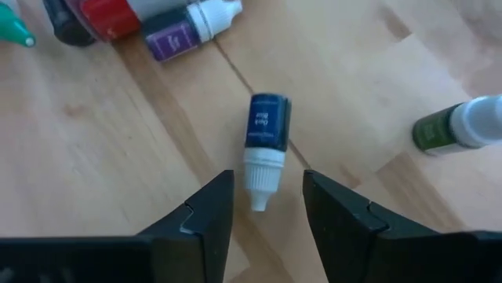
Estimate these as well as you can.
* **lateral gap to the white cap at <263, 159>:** 5 millimeters to the left.
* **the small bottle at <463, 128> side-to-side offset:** 68 millimeters to the right.
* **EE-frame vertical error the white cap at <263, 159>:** 12 millimeters up.
